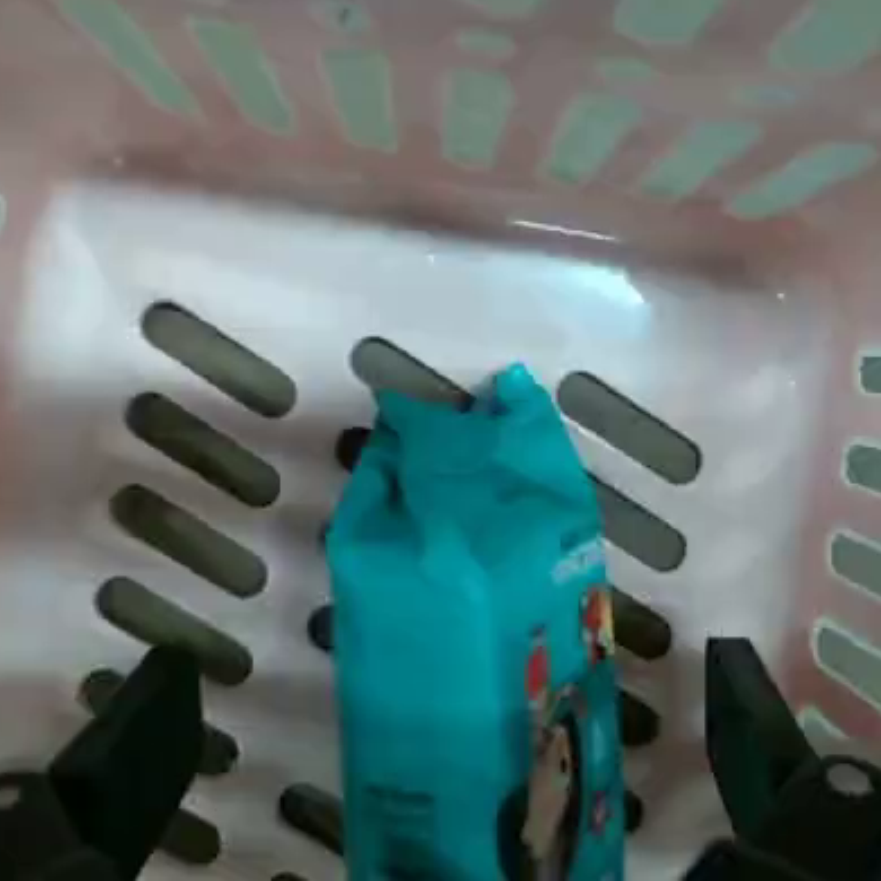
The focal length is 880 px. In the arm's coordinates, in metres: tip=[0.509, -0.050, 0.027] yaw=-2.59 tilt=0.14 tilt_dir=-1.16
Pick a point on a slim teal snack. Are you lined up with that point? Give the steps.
Slim teal snack: pixel (459, 667)
Spot straight below the gripper: (461, 649)
Offset right in the image ≈ 0.001 m
Offset up in the image ≈ 0.008 m, ignoring height (the point only appears below the landing spot because of the viewpoint)
Image right, in the arm's axes = (cos(yaw), sin(yaw)) = (cos(-2.59), sin(-2.59)) = (-0.852, -0.524)
Image up, in the arm's axes = (-sin(yaw), cos(yaw)) = (0.524, -0.852)
Move = offset right * image right + offset up * image up = 0.001 * (-0.852, -0.524) + 0.008 * (0.524, -0.852) = (0.003, -0.007) m
Goal = tip + move = (0.509, -0.050) + (0.003, -0.007) = (0.512, -0.057) m
Length of the move = sqrt(0.003^2 + (-0.007)^2) = 0.008 m
Lined up (within 0.02 m)? 0.008 < 0.02, so yes
